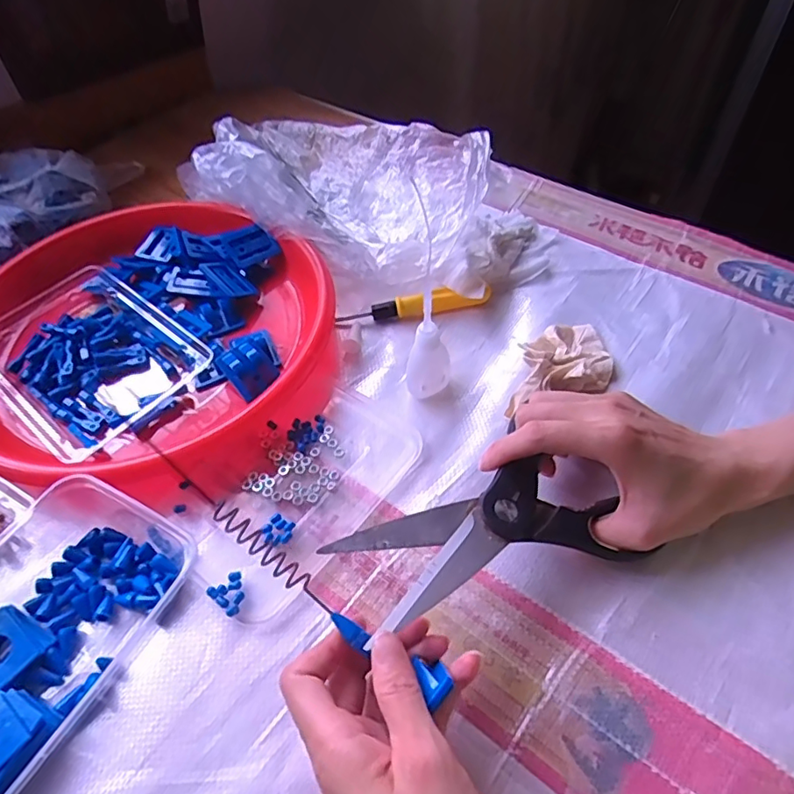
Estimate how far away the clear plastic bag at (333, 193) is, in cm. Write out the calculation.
Edge pixels: (177, 170), (478, 209)
True size ≈ 27.7 cm
Size in pixels = √((478 - 177)² + (209 - 170)²) = 304 px
Focal length ≈ 560 px
Depth = focal length × true size / size in pixels = 560 × 27.7 / 304 = 51.0 cm
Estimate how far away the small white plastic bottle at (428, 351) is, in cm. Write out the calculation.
Edge pixels: (428, 290), (428, 398)
True size ≈ 7.6 cm
Size in pixels = 398 - 290 = 108 px
Depth = focal length × true size / size in pixels = 560 × 7.6 / 108 = 39.4 cm
